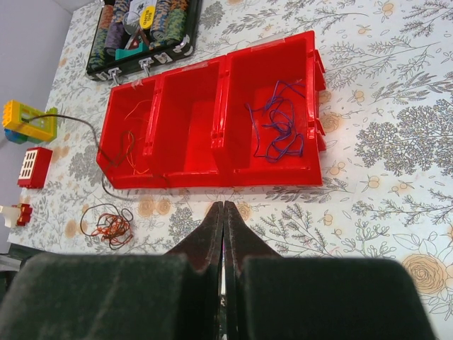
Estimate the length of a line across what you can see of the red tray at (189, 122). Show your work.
True size ≈ 17.8 cm
Opposite edges: (210, 60), (211, 186)
Size in the image = √((211 − 210)² + (186 − 60)²) = 126 px
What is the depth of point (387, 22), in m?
0.367
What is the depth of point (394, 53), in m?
0.352
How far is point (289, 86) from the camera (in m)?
0.409
